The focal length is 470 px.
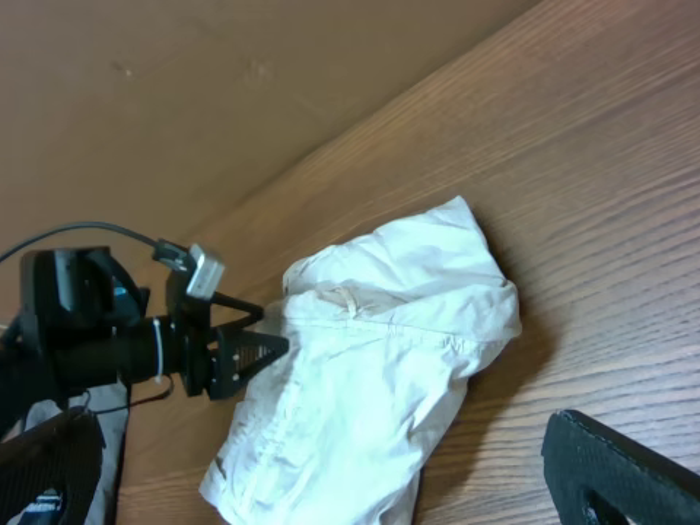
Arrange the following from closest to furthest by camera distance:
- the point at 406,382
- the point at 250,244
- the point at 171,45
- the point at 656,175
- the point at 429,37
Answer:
the point at 406,382, the point at 656,175, the point at 171,45, the point at 429,37, the point at 250,244

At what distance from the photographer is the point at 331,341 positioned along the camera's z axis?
409 millimetres

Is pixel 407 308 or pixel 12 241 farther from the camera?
pixel 12 241

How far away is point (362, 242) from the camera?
46.4cm

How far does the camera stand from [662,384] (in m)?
0.33

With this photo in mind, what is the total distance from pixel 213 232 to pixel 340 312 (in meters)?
0.41

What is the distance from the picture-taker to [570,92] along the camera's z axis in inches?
17.75

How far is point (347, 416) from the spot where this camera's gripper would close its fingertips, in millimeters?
296

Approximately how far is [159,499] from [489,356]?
1.617 feet

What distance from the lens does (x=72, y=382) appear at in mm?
376

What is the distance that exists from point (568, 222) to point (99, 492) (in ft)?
2.25

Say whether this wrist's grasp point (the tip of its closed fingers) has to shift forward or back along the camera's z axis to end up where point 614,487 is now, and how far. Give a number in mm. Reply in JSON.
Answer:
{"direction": "back", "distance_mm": 19}

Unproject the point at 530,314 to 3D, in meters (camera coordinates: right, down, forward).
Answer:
(0.149, 0.043, 0.401)

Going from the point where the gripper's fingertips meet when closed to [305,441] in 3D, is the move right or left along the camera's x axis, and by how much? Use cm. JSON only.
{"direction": "left", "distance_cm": 3.3}

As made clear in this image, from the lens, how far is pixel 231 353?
0.43 meters

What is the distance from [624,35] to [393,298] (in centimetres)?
31.9

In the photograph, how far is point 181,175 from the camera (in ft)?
2.18

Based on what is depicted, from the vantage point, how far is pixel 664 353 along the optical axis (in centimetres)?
33.7

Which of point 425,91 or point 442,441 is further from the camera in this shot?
point 425,91

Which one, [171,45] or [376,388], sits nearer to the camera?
[376,388]

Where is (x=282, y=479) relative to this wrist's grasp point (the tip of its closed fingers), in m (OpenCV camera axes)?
(-0.054, 0.155, 0.316)

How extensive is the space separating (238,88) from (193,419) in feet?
1.40

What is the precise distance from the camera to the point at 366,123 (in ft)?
2.01

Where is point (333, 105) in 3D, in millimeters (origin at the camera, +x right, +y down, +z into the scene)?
(-22, -201, 604)

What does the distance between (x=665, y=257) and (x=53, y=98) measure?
62.5cm

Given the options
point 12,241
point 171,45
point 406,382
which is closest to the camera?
point 406,382

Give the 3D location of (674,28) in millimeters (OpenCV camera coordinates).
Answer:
(274, -199, 413)
